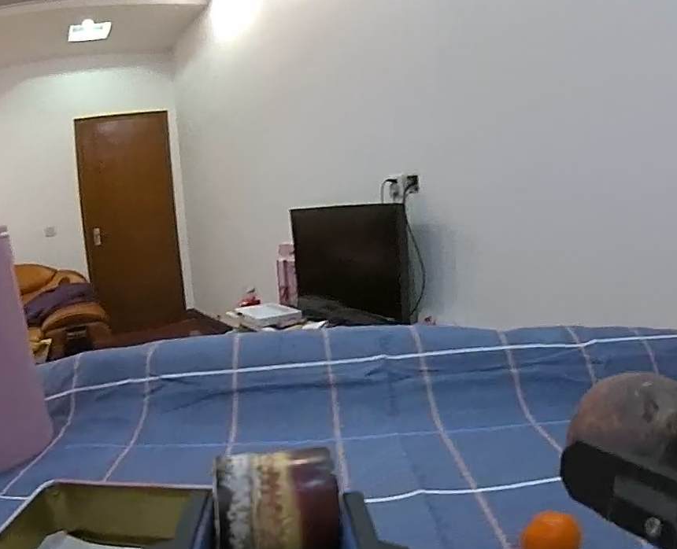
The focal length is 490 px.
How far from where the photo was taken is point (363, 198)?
2079 mm

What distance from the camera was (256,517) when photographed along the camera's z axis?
0.10m

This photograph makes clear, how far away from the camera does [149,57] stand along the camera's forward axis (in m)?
4.09

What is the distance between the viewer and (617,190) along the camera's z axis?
1.11 meters

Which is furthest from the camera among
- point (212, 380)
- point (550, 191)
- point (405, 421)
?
point (550, 191)

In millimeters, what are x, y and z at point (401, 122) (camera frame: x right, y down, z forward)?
(249, -596, 1800)

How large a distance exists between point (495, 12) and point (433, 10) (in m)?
0.28

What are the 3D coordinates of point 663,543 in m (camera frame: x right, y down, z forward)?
(0.078, 0.054, 0.080)

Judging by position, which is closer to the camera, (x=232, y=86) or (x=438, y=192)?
(x=438, y=192)

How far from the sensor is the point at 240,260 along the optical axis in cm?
332.8

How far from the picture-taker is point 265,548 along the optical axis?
9.3 centimetres

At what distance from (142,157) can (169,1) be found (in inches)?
60.29

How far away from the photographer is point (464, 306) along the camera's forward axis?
1653mm

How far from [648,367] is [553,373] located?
12.5cm

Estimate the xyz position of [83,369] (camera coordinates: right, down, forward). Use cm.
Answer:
(-26.9, 9.2, 45.1)

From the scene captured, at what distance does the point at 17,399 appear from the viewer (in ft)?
1.13

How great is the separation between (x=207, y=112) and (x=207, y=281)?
4.746ft

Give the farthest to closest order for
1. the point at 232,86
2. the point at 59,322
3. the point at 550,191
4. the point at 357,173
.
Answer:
the point at 232,86
the point at 59,322
the point at 357,173
the point at 550,191

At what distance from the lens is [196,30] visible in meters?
3.58

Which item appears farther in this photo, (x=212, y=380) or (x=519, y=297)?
(x=519, y=297)

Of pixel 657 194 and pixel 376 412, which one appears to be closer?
pixel 376 412

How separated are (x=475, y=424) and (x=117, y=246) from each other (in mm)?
4212

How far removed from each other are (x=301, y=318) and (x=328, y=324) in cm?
20.5
